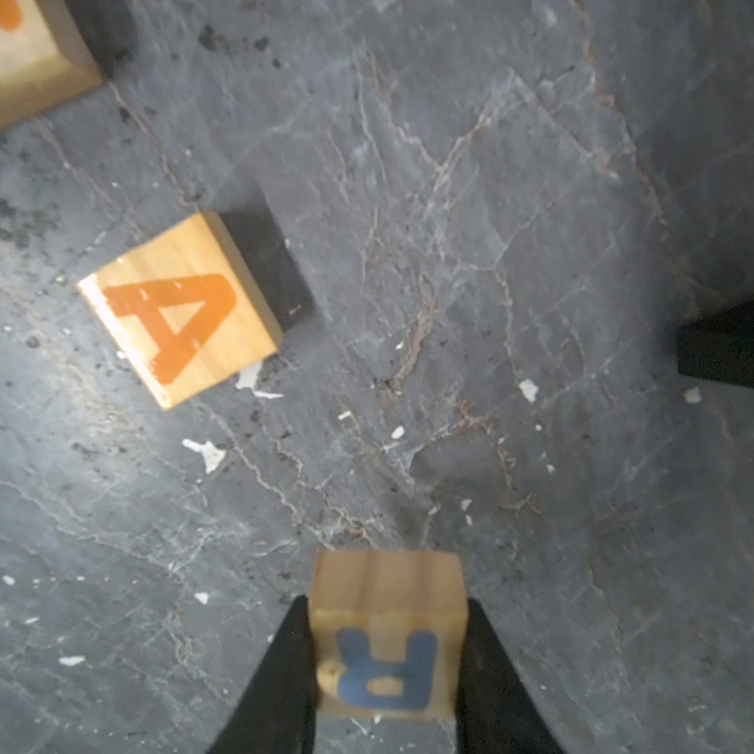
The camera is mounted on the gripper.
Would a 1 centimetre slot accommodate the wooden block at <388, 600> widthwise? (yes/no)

No.

